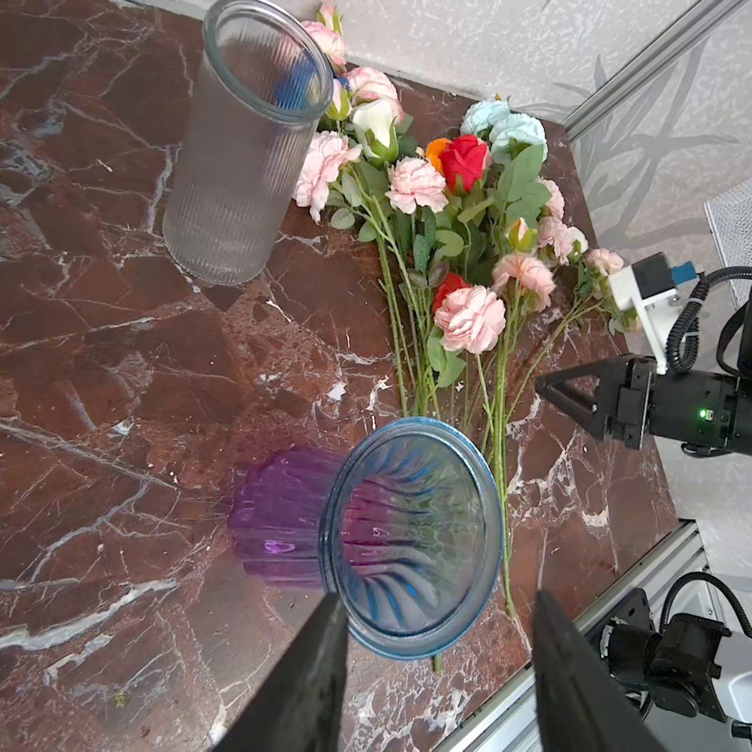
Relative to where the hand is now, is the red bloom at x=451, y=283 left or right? right
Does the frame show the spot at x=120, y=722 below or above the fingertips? below
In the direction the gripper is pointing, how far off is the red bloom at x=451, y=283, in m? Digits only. 0.396
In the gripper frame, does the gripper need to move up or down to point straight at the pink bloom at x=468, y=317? down
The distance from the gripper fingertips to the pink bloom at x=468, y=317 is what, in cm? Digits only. 36.3
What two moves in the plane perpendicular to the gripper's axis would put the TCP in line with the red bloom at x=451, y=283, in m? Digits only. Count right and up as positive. (0.019, -0.037)
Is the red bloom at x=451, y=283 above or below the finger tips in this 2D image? above
